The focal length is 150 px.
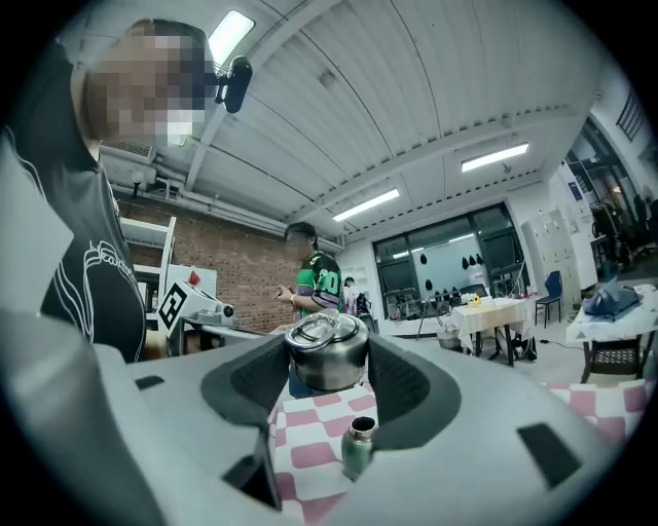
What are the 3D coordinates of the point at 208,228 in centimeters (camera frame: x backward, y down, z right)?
(-201.7, -47.4, -183.5)

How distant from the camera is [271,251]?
2.910 m

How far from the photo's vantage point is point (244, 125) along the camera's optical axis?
4.044 ft

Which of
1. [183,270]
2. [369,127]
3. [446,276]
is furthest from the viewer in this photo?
[446,276]

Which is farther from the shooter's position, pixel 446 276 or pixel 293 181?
pixel 446 276

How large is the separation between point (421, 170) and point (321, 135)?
1702mm

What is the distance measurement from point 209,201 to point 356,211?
2251 mm

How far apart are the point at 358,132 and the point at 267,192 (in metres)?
1.631

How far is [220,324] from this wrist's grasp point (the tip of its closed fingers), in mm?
157

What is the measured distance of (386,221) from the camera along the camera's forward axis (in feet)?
12.287

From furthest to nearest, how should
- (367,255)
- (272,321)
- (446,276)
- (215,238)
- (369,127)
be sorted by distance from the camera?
(367,255), (446,276), (272,321), (215,238), (369,127)

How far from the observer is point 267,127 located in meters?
1.324

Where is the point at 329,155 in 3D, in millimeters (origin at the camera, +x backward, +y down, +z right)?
(-1821, -1368, 23)

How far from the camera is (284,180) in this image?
215.5 centimetres

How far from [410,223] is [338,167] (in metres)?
2.331

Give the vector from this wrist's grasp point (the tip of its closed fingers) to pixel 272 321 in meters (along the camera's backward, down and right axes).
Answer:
(-2.442, 1.036, -0.959)

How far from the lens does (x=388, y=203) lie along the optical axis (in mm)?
3050

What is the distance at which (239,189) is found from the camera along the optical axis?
7.022 feet

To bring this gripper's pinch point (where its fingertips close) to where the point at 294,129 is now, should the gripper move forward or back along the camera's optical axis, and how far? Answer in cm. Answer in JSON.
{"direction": "forward", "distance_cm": 130.2}

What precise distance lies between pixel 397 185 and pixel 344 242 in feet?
7.383

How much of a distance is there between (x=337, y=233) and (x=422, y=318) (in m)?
2.935

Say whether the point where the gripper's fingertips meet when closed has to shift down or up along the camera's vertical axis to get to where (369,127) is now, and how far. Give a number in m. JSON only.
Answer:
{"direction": "up", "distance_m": 1.579}

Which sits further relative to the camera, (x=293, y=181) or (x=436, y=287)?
(x=436, y=287)

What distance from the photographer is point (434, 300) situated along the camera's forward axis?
3029 millimetres

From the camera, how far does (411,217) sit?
3358 millimetres

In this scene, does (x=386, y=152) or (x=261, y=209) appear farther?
(x=261, y=209)

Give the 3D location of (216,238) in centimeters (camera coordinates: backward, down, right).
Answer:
(-209.7, -31.9, -172.5)
